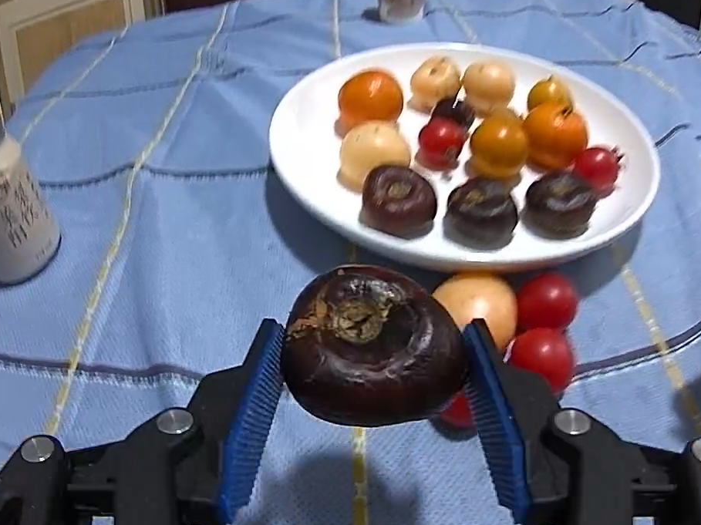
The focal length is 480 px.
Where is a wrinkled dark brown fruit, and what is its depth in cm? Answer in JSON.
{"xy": [372, 352], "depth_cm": 10.2}
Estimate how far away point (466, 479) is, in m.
0.168
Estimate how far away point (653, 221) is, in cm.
27.3
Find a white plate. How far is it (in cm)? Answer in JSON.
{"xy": [303, 139], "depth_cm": 31.2}
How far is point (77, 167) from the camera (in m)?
0.338
